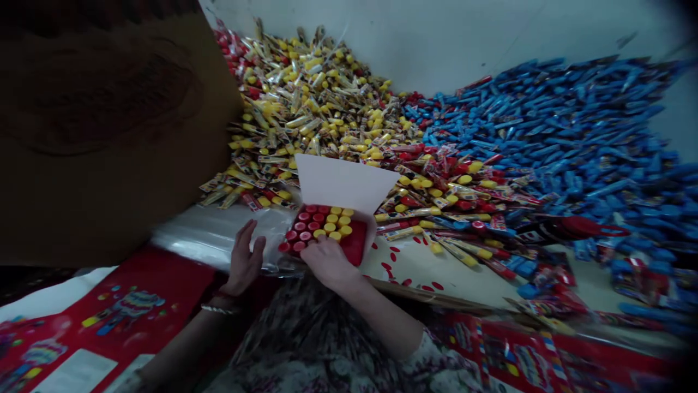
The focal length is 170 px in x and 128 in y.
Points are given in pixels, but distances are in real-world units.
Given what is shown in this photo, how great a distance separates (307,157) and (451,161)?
0.507m

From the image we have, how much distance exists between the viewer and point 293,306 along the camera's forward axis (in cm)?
40.4

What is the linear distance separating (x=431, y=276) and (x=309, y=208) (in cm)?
38.2

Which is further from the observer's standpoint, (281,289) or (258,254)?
(281,289)

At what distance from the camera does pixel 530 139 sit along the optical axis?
0.720 m

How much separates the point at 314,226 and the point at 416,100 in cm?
107.2

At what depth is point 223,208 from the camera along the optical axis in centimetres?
48.6

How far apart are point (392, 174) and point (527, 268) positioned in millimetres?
534

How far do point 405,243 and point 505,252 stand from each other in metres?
0.259

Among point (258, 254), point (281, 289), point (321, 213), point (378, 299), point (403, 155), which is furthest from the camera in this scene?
point (403, 155)

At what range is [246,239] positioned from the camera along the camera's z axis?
13.24 inches

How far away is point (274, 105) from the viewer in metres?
0.653

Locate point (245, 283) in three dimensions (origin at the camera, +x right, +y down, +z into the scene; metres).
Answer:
(-0.165, 0.198, 0.294)

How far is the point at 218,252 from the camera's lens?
0.416 m

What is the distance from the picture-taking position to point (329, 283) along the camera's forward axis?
0.260m

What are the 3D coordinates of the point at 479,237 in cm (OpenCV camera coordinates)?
(40.6, 16.2, 50.1)

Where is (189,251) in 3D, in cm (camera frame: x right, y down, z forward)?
(-37.3, 18.1, 41.9)

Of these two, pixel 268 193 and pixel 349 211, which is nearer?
pixel 349 211

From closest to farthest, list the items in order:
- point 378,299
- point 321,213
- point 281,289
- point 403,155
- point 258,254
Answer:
1. point 378,299
2. point 258,254
3. point 321,213
4. point 281,289
5. point 403,155

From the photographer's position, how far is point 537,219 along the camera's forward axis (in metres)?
0.507

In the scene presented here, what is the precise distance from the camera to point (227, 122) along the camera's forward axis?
539 millimetres

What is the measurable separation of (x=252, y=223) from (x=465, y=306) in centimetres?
52.7

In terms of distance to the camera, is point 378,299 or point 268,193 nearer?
point 378,299
